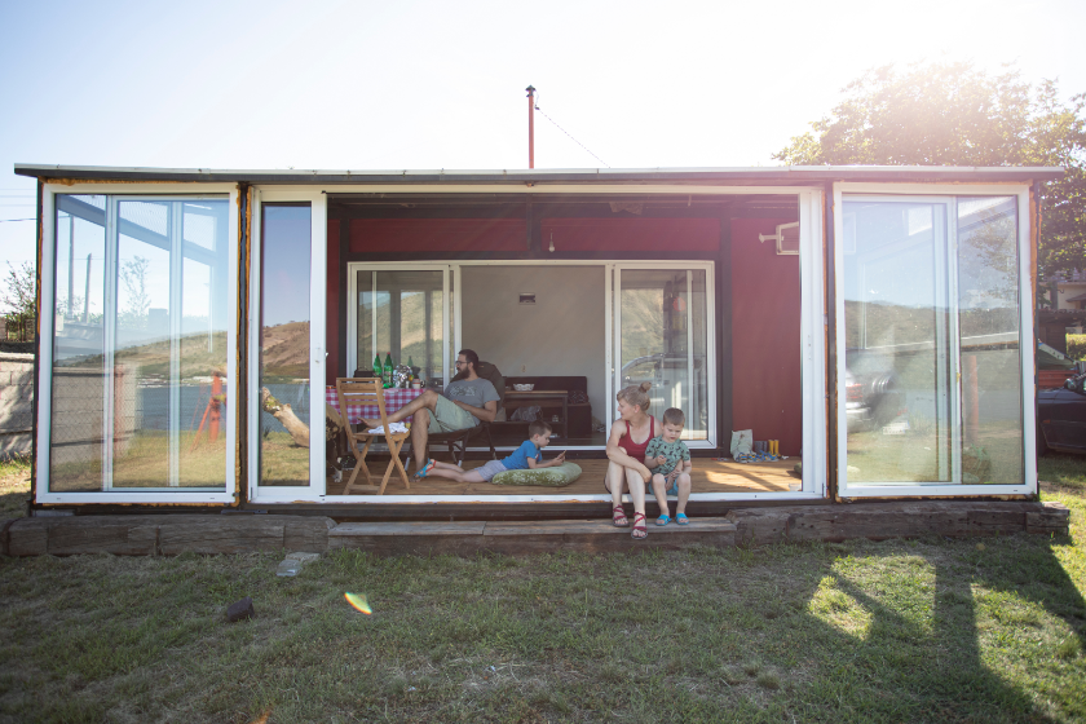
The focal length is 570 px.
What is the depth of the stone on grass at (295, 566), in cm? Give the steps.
Edges: (277, 576), (310, 552)
Actual size ≈ 23.5 cm
Apparent size = √((310 - 277)² + (576 - 552)²) = 41 px
Distance = focal length × actual size / apparent size = 570 × 23.5 / 41 = 326.7 cm
